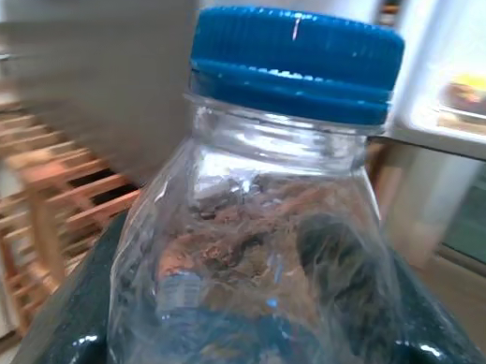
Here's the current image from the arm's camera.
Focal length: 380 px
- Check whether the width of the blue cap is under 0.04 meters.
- Yes
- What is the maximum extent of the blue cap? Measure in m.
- Roughly 0.035 meters at its longest.
